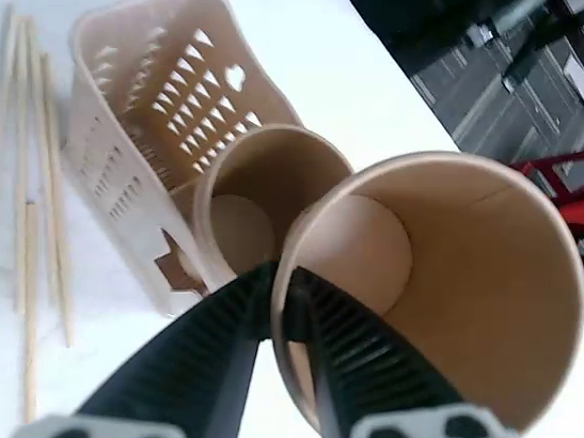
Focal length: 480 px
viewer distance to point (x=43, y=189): 12.5 inches.
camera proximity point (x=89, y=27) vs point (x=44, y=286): Point (x=89, y=27).
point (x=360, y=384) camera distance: 3.6 inches.
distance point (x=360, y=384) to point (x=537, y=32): 80.4 inches.
